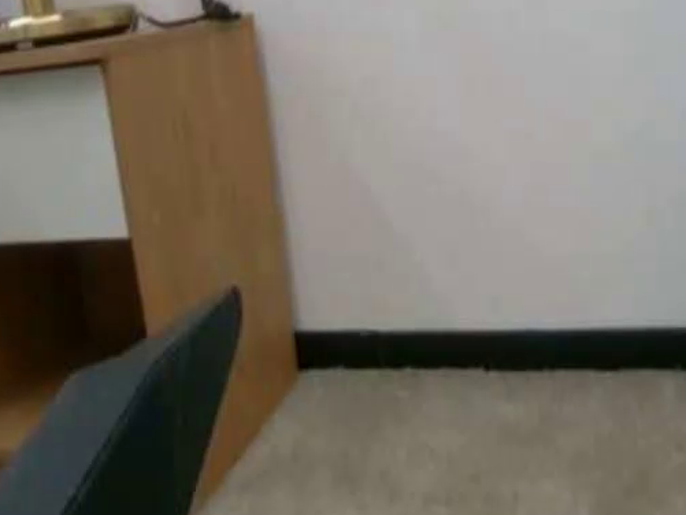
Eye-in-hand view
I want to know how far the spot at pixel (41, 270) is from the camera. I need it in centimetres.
115.9 cm
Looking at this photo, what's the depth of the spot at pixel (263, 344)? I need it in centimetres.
102.8 cm
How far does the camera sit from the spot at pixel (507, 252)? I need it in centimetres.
97.5 cm
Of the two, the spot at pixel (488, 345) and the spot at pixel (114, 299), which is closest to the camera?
The spot at pixel (488, 345)
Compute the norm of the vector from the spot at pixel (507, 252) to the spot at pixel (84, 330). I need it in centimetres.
72.4 cm
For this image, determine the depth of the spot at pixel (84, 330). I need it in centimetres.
123.4 cm
